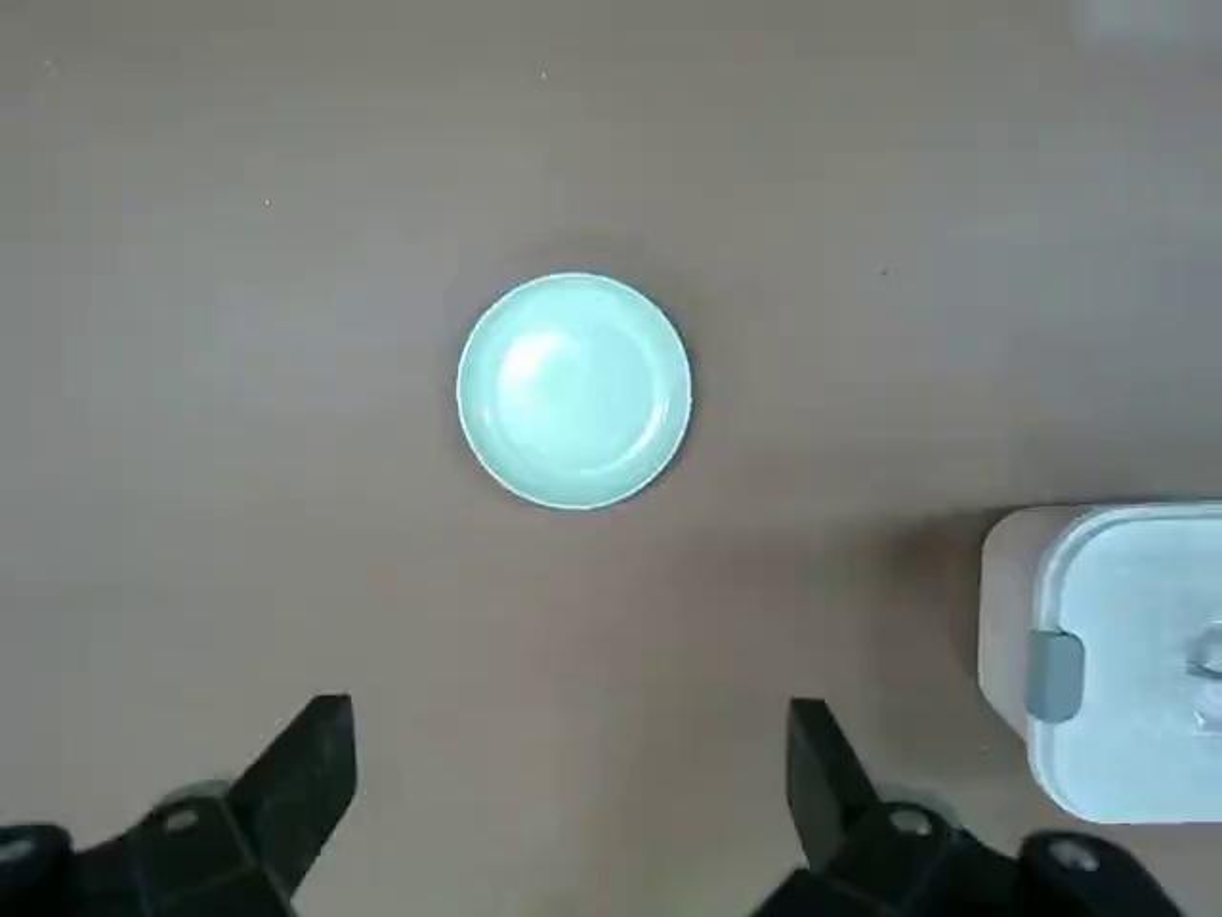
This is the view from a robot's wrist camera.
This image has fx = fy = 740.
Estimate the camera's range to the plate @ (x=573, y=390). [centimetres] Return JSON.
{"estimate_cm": 65.0}
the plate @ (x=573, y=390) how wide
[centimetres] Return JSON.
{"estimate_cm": 20.2}
